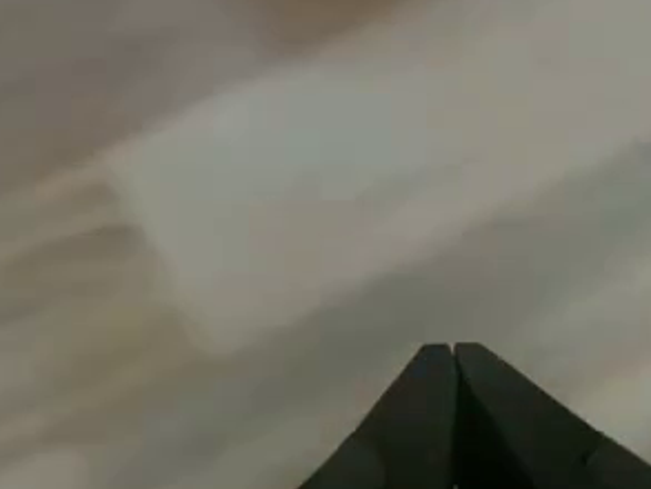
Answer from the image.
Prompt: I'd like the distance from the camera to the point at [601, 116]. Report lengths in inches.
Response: 5.7 inches

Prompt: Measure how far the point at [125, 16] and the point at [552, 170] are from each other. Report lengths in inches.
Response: 3.5 inches

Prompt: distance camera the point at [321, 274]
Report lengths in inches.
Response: 5.6 inches

